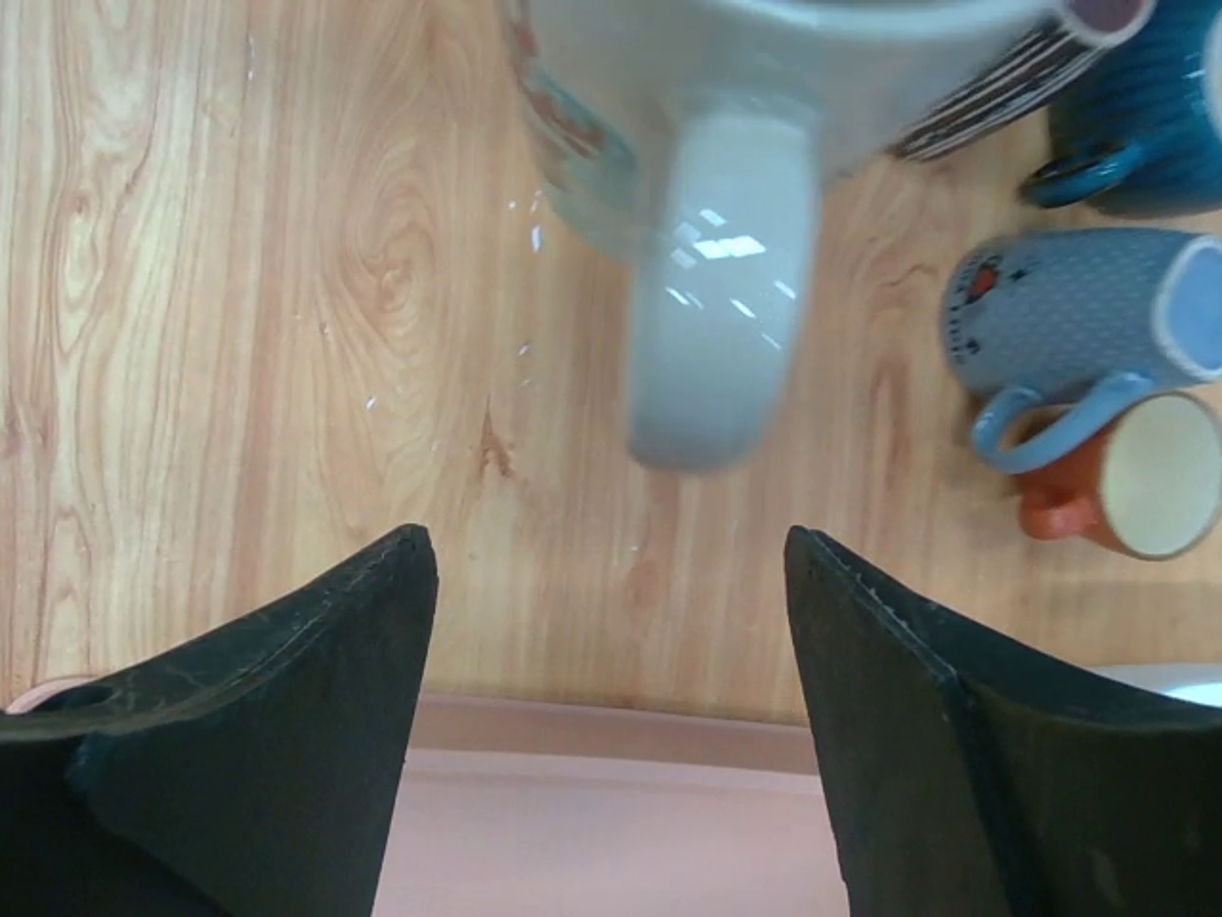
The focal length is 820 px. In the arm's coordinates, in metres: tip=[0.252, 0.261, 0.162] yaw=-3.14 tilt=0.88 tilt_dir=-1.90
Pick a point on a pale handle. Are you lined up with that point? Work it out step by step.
Pale handle: at (728, 253)
Where the gripper would land, going straight down: (455, 483)
Gap right in the picture ≈ 0.001 m
Gap up in the picture ≈ 0.045 m
Picture right, in the arm's axes = (cos(yaw), sin(yaw)) = (cos(-3.14), sin(-3.14)) = (-1.000, -0.002)
Picture up, in the arm's axes = (-sin(yaw), cos(yaw)) = (0.002, -1.000)
Move = gap right * picture right + gap up * picture up = 0.001 * (-1.000, -0.002) + 0.045 * (0.002, -1.000) = (-0.001, -0.045) m
New position = tip + move = (0.252, 0.261) + (-0.001, -0.045) = (0.251, 0.216) m
Distance to move = sqrt((-0.001)^2 + (-0.045)^2) = 0.045 m
Lined up (within 0.02 m)? 0.045 >= 0.02, so no
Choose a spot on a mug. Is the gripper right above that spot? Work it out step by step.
Mug: at (1093, 316)
Where the gripper would land, going straight down: (455, 483)
Gap right in the picture ≈ 0.197 m
Gap up in the picture ≈ 0.055 m
Picture right, in the arm's axes = (cos(yaw), sin(yaw)) = (cos(-3.14), sin(-3.14)) = (-1.000, -0.002)
Picture up, in the arm's axes = (-sin(yaw), cos(yaw)) = (0.002, -1.000)
Move = gap right * picture right + gap up * picture up = 0.197 * (-1.000, -0.002) + 0.055 * (0.002, -1.000) = (-0.197, -0.055) m
New position = tip + move = (0.252, 0.261) + (-0.197, -0.055) = (0.055, 0.206) m
Distance to move = sqrt((-0.197)^2 + (-0.055)^2) = 0.205 m
Lined up (within 0.02 m)? 0.205 >= 0.02, so no
